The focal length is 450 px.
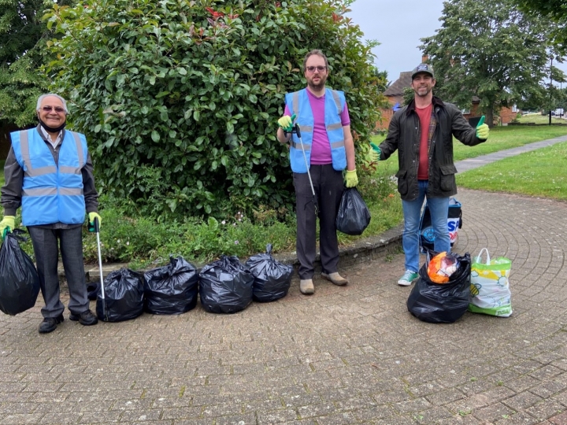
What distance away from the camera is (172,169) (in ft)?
17.6

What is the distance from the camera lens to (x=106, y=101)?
5.04 metres

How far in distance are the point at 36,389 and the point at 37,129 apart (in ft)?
6.33

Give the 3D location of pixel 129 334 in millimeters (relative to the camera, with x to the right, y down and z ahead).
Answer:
(-1232, 973, 3559)

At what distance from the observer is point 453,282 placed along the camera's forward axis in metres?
3.51

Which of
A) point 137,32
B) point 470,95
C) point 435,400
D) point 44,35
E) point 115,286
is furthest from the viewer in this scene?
point 470,95

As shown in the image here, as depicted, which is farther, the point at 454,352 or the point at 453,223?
the point at 453,223

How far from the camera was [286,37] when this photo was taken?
17.4 ft

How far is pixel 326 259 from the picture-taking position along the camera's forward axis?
15.0 ft

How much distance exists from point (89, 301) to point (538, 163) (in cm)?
1455

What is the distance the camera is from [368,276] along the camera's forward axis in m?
4.75

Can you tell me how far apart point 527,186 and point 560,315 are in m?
7.31

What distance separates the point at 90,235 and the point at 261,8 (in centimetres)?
336

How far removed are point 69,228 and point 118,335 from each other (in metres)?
0.95

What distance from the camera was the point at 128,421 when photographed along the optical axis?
2.48 m

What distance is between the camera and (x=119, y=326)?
12.2ft

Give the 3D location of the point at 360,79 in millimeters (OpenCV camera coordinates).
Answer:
(1055, -1824, 6146)

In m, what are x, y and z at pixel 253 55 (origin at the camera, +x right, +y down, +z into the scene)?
(-0.36, -1.89, 5.37)

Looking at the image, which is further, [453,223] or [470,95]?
[470,95]

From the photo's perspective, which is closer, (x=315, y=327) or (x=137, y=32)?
(x=315, y=327)

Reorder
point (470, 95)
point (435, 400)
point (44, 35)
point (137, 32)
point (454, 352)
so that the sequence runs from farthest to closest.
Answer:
1. point (470, 95)
2. point (44, 35)
3. point (137, 32)
4. point (454, 352)
5. point (435, 400)

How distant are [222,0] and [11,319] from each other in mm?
4170

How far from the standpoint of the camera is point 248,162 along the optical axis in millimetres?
5247
